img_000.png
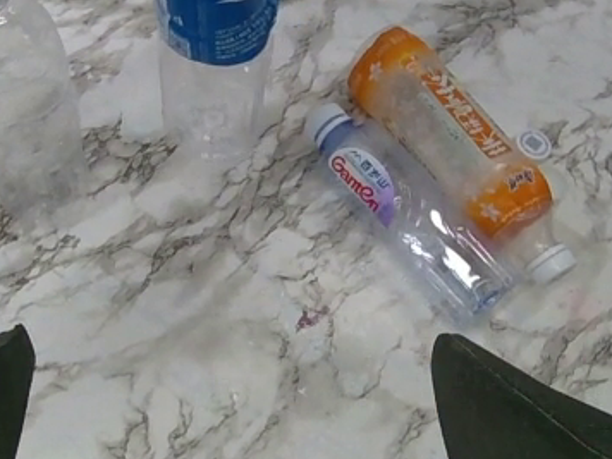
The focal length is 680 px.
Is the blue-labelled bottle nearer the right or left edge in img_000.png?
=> Right.
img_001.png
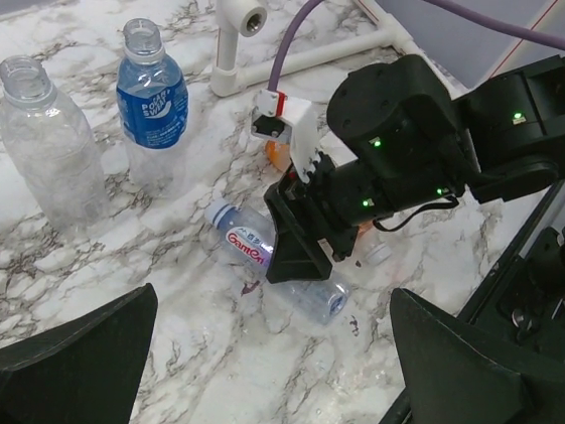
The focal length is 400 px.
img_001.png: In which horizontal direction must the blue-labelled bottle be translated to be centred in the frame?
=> Right.
